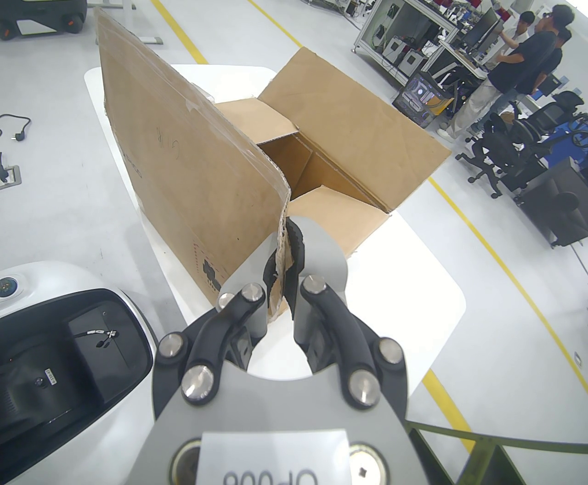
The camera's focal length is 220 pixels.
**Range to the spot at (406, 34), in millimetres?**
2674mm

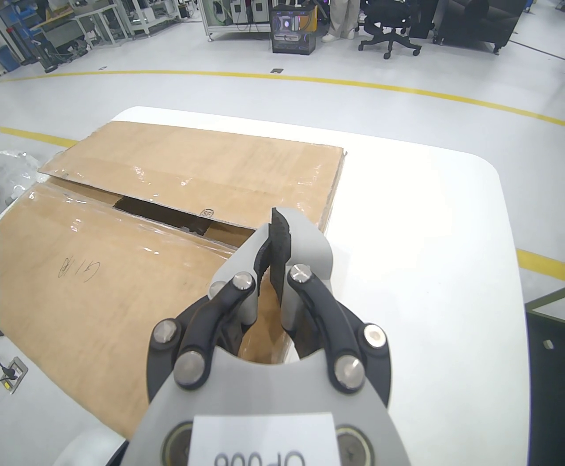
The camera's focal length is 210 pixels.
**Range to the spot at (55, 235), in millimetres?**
183mm

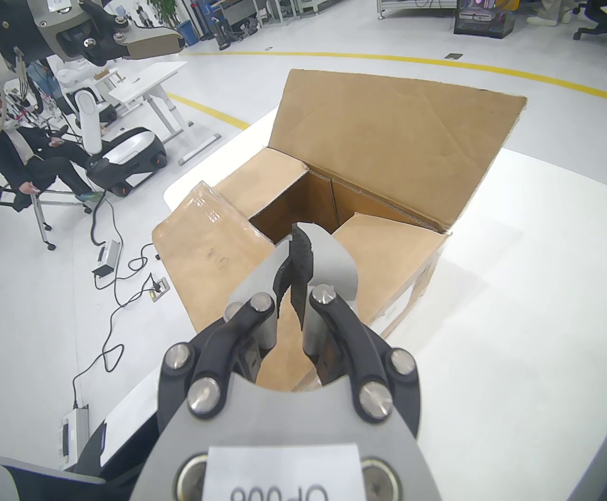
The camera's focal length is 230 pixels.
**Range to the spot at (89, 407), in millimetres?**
993mm

